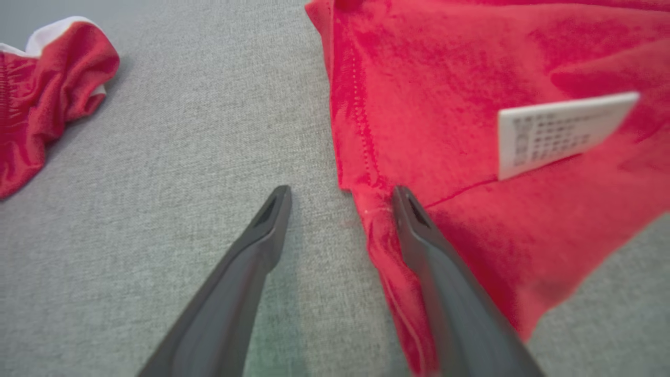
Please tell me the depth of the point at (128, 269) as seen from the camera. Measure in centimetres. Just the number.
10.2
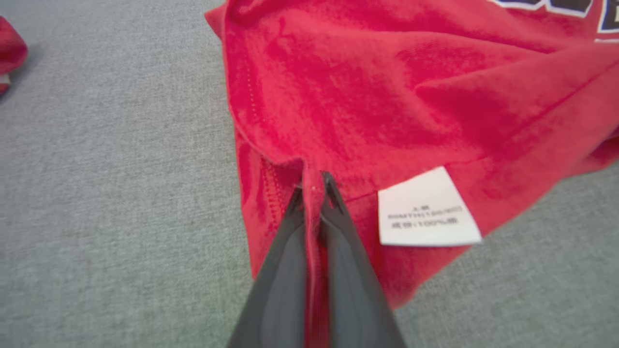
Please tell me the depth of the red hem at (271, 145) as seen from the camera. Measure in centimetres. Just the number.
10.3
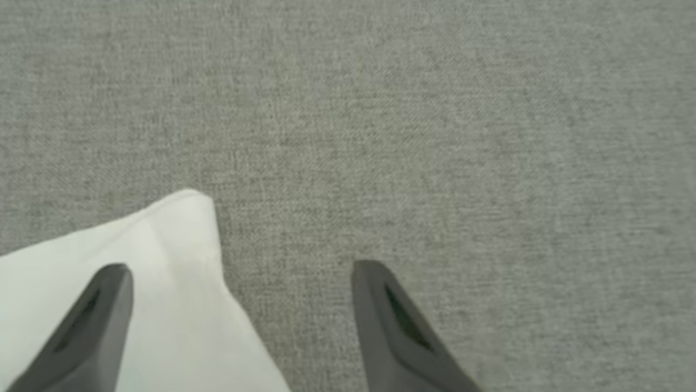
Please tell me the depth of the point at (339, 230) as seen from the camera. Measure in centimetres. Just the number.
13.6
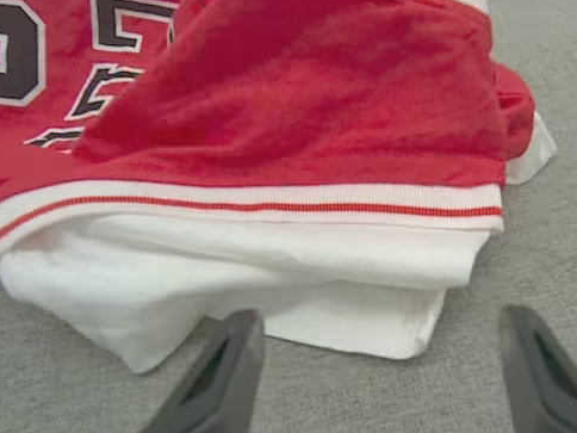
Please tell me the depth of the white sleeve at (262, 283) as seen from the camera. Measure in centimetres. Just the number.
17.5
